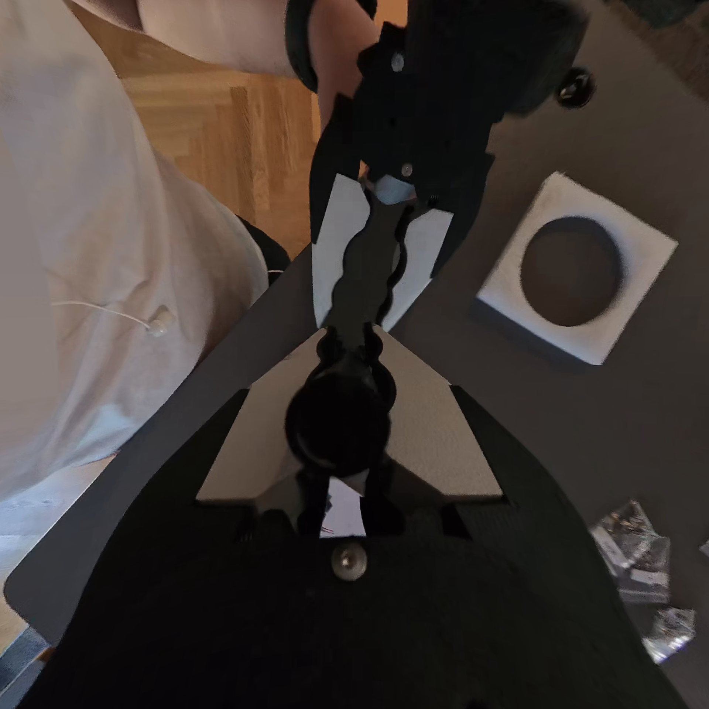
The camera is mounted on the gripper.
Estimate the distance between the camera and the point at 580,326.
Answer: Looks like 25.0 centimeters.
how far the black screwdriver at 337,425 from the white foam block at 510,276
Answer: That's roughly 24.0 centimeters.
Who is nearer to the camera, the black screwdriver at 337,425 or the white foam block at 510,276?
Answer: Looks like the black screwdriver.
